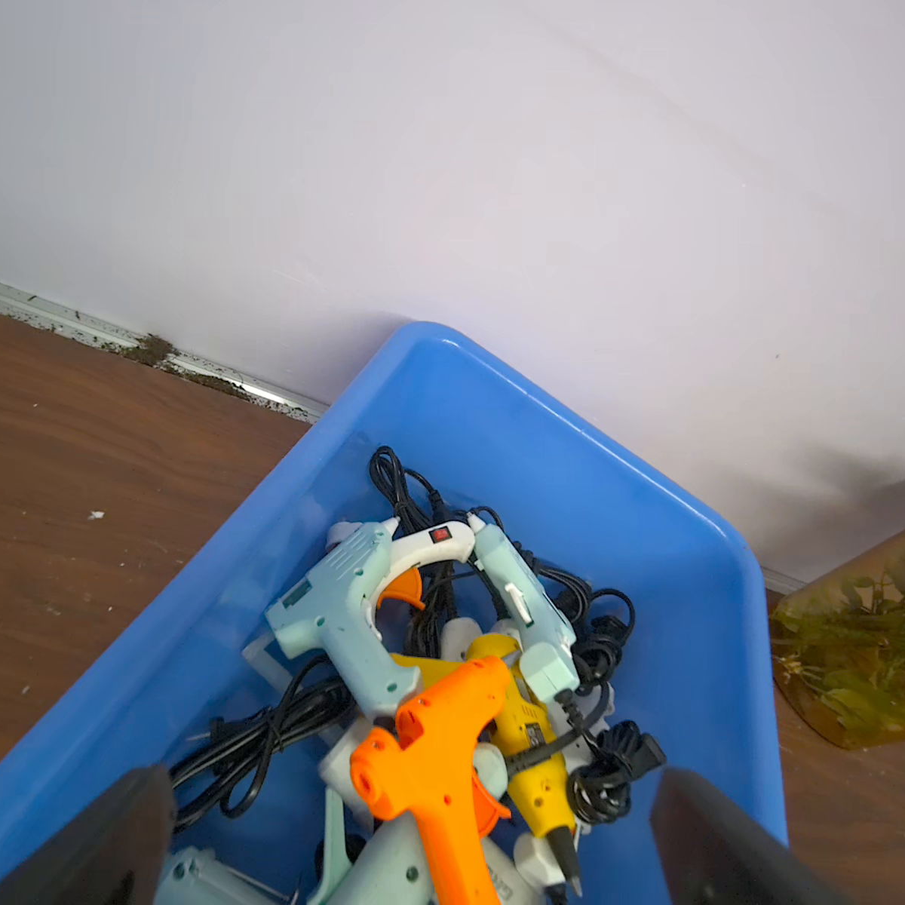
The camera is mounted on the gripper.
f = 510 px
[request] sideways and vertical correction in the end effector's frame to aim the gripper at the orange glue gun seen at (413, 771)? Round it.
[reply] 1 cm to the right and 12 cm down
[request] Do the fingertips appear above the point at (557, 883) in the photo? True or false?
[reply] true
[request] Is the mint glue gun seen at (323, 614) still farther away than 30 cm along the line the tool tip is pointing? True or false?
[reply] false
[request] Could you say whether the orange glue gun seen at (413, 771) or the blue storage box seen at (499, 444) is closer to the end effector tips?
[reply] the orange glue gun
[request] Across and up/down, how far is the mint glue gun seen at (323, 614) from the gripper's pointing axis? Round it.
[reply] 5 cm to the left and 11 cm down
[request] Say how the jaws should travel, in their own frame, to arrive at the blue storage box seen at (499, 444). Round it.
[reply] 8 cm to the right, 7 cm down and 32 cm forward
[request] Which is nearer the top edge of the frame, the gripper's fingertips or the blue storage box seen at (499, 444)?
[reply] the blue storage box seen at (499, 444)
